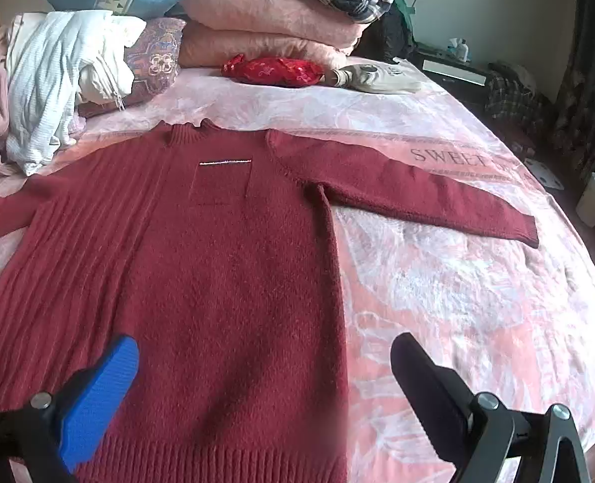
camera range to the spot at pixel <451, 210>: 398mm.
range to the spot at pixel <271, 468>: 185mm.
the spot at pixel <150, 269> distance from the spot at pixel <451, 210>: 400mm.
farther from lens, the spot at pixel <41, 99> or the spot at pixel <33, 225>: The spot at pixel <41, 99>.
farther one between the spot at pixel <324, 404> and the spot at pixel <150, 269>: The spot at pixel <150, 269>.
